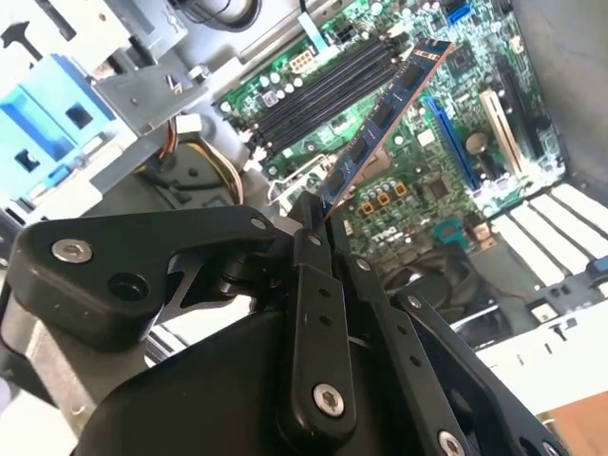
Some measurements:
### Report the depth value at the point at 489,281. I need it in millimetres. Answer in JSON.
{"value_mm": 316}

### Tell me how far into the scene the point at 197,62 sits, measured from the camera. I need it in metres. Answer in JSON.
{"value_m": 0.330}

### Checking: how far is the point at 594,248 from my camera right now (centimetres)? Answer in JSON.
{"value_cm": 29.0}

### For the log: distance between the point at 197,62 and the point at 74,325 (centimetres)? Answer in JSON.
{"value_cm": 31.7}

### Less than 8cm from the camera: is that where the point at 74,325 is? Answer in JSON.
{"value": true}

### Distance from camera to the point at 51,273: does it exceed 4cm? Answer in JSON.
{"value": true}

